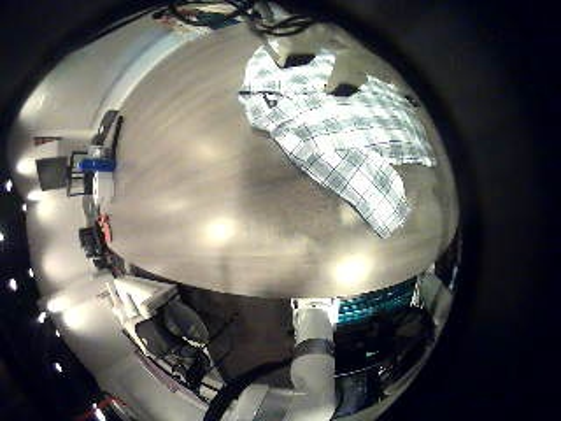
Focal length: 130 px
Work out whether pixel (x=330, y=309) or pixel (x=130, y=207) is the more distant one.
pixel (x=130, y=207)
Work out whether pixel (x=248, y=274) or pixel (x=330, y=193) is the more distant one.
pixel (x=248, y=274)
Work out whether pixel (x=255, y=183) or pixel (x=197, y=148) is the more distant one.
pixel (x=197, y=148)
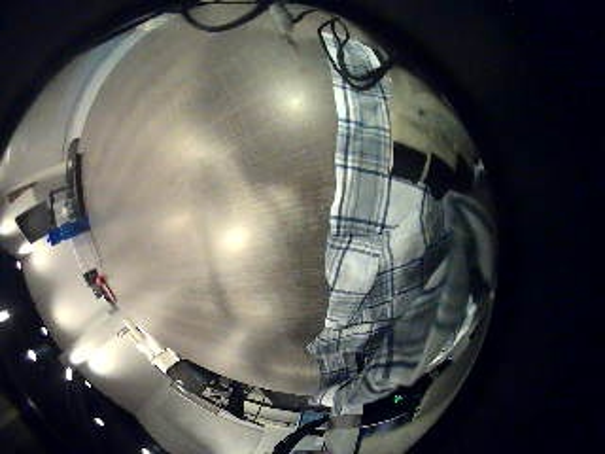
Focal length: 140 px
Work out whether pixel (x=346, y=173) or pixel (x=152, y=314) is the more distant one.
pixel (x=152, y=314)
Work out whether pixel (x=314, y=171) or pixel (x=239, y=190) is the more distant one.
pixel (x=239, y=190)
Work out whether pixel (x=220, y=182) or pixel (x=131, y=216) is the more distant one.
pixel (x=131, y=216)
